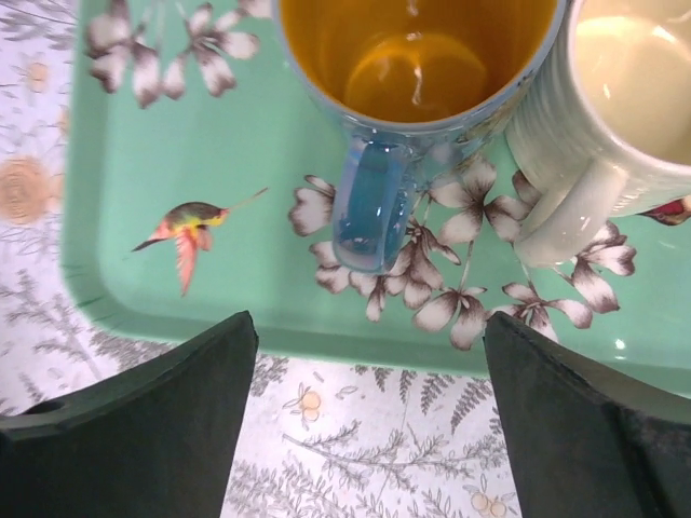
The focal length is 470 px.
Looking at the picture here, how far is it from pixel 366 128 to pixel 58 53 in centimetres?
24.4

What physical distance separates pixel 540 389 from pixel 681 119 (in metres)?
0.203

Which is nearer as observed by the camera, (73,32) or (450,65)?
(450,65)

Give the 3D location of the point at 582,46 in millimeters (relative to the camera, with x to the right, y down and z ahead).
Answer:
(120, -108, 230)

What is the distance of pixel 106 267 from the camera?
0.273m

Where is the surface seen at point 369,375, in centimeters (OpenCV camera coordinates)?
(1.3, 6.3, 25.3)

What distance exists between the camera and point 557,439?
0.088m

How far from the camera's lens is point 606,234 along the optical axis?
22.9 cm

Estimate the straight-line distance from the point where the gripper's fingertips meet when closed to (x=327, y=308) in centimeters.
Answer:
10.5

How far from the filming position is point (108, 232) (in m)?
0.273

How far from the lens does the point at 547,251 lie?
0.569 feet

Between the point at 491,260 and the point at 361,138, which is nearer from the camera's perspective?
the point at 361,138

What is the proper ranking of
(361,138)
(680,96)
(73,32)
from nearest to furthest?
(361,138) < (680,96) < (73,32)

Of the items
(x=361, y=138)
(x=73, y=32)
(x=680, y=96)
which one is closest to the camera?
(x=361, y=138)

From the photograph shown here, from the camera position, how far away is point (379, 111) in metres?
0.245

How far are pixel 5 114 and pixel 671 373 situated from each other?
0.397 meters

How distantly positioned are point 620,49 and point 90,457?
10.76 inches

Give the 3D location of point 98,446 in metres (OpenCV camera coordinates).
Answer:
(-0.035, 0.026, 0.067)

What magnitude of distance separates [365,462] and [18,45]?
31.5cm

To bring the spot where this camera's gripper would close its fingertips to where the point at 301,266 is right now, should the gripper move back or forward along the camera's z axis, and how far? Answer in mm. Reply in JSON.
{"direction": "forward", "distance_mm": 106}

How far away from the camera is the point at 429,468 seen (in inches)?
9.75

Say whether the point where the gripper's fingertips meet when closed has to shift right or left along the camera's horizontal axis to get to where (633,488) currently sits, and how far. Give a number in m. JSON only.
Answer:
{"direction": "right", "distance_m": 0.033}

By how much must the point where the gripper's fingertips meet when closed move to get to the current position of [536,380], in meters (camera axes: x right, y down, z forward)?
(0.034, 0.007, -0.049)

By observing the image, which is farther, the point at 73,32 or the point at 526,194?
the point at 73,32

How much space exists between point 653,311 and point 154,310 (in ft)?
0.874

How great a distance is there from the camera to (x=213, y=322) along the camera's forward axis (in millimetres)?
263

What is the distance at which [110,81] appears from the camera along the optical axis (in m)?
0.272
